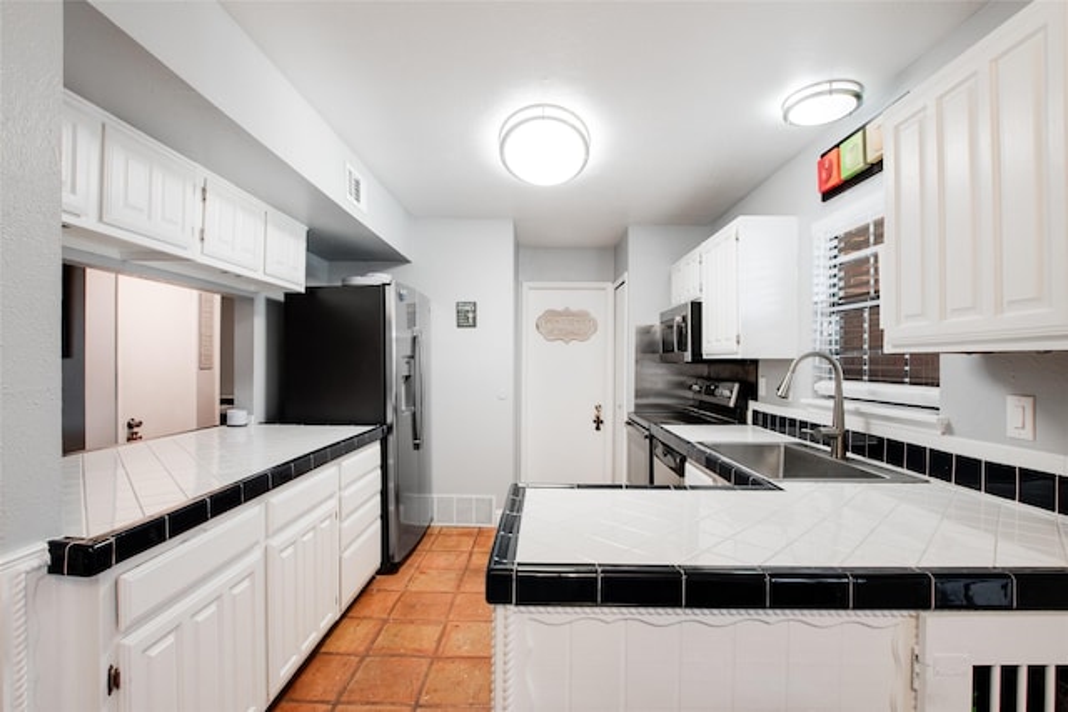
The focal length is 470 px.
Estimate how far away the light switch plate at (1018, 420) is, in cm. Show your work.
Edge pixels: (1020, 395), (1020, 439)
Real size ≈ 13.0 cm
Size in pixels = 439 - 395 = 44 px
Distance from the camera = focal length × real size / size in pixels = 470 × 13.0 / 44 = 138.9 cm
